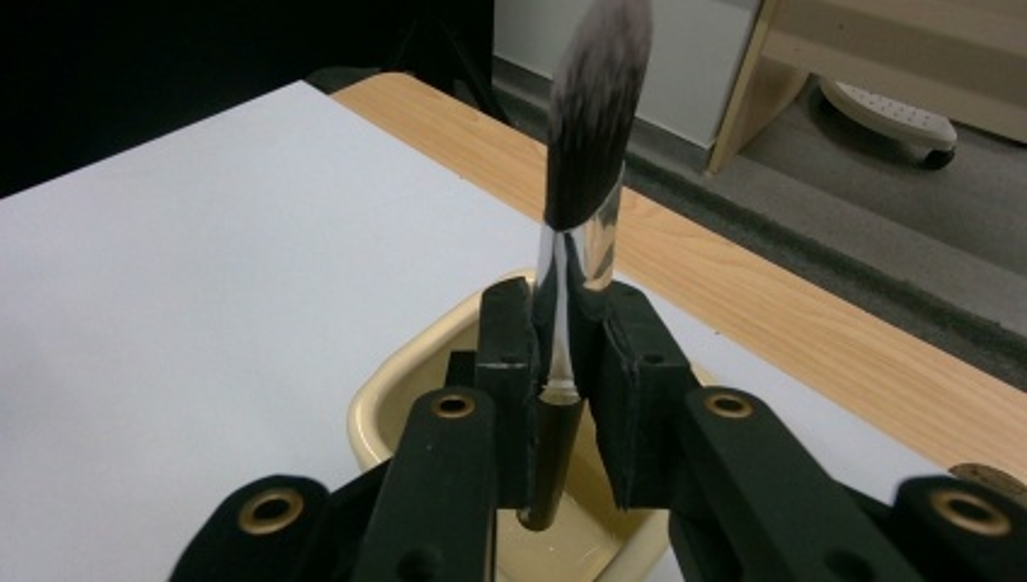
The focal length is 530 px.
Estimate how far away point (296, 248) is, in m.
0.321
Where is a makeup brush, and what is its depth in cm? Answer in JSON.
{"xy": [601, 73], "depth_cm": 6.9}
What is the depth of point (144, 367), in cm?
26.3
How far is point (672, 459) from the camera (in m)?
0.077
